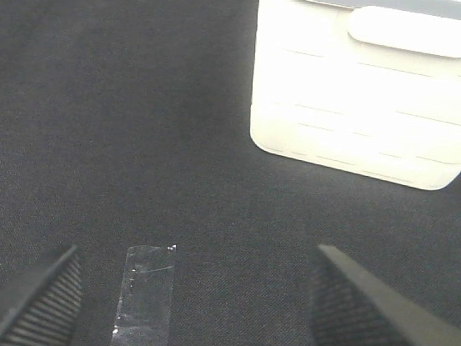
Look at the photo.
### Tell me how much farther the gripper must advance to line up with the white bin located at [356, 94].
Approximately 245 millimetres.

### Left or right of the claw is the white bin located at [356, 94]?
Right.

